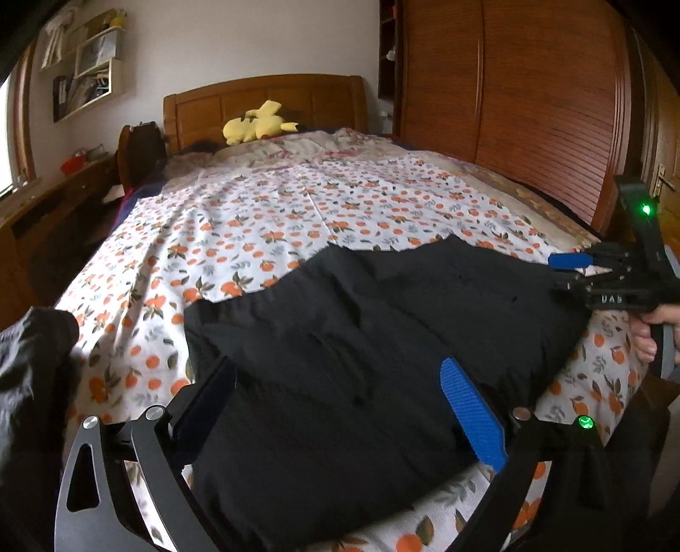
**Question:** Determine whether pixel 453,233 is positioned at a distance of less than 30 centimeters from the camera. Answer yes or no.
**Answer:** no

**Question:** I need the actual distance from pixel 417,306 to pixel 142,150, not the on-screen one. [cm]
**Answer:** 145.7

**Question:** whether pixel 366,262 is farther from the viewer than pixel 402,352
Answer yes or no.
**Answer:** yes

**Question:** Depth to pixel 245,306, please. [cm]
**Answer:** 31.9

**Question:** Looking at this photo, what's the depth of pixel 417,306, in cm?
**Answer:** 29.9

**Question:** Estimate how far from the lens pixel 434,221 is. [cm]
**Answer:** 56.4

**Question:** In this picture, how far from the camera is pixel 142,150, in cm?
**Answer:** 92.5

